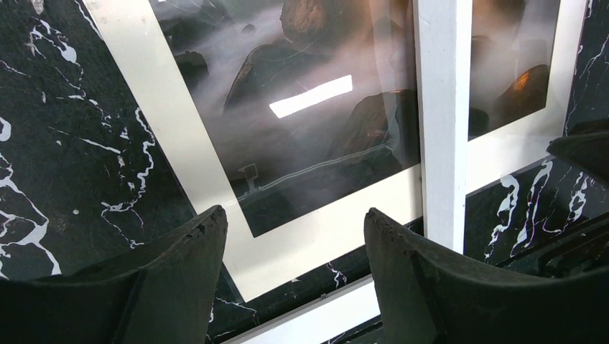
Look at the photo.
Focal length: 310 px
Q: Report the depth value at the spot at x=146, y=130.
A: 162 millimeters
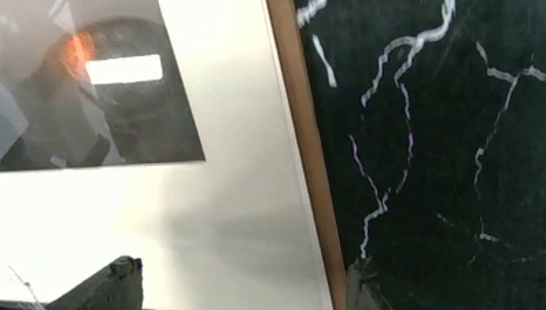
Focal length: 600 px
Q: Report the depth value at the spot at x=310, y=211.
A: 151 millimeters
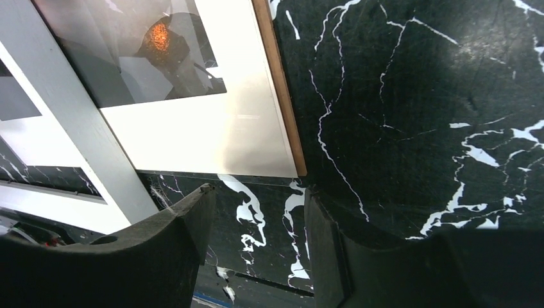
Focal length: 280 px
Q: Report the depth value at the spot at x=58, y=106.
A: 161 millimeters
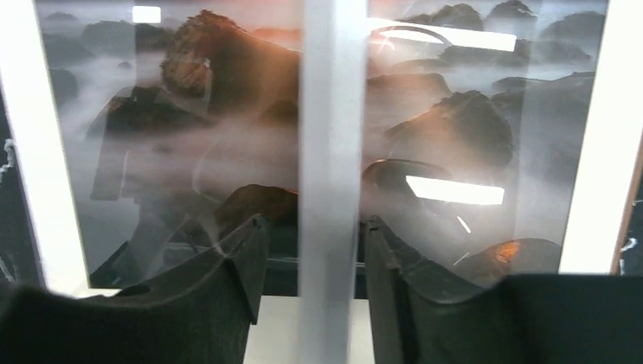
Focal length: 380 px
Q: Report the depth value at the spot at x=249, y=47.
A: 171 millimeters
